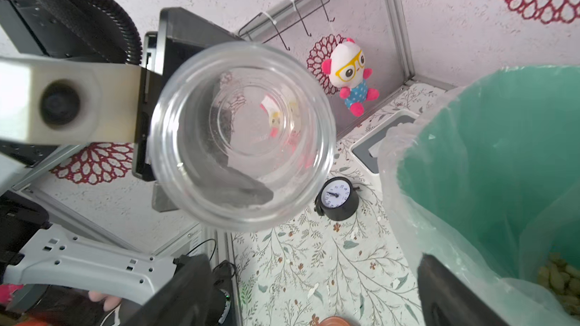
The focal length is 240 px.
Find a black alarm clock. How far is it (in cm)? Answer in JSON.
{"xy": [337, 200], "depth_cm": 52.7}
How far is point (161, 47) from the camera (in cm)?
15.6
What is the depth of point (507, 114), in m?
0.28
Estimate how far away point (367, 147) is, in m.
0.57
